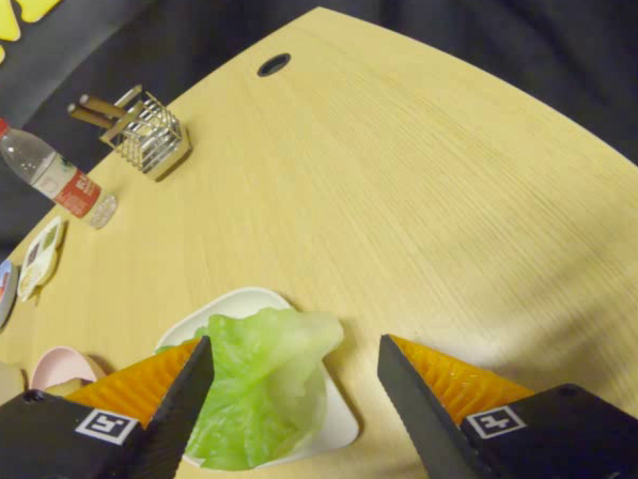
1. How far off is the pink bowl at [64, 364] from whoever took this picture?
297mm
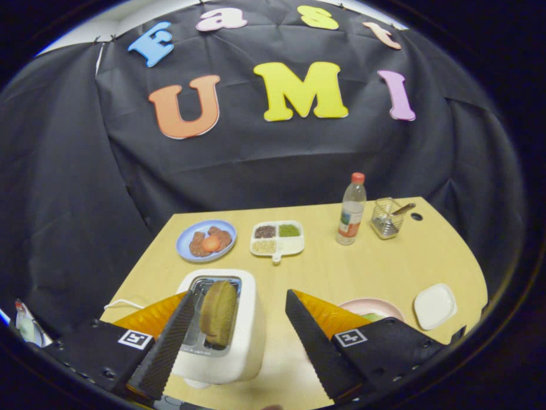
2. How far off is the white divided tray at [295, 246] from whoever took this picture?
524mm
